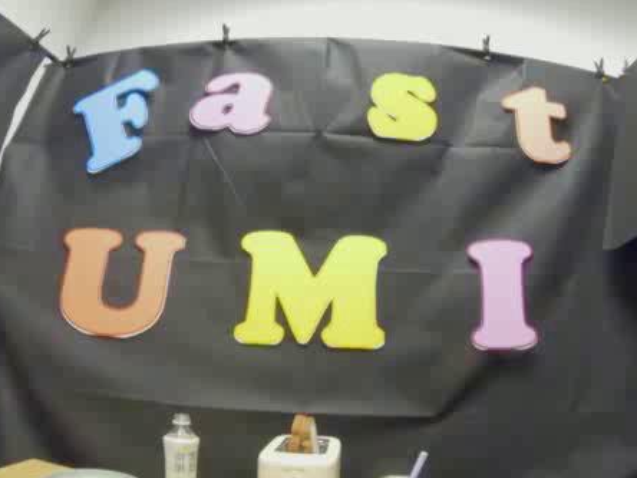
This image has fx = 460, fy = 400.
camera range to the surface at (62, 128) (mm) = 1196
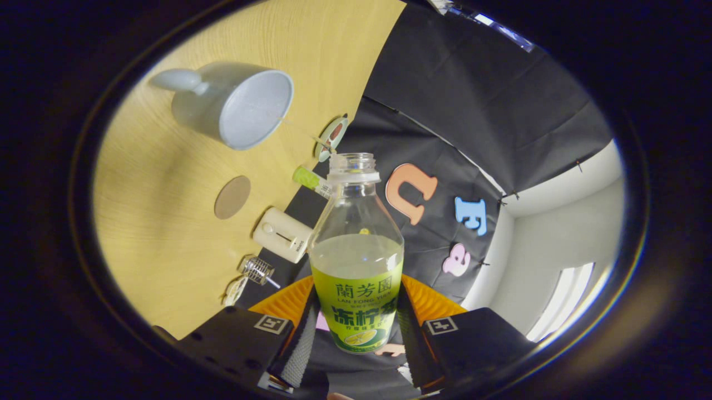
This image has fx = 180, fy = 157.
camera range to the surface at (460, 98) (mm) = 713
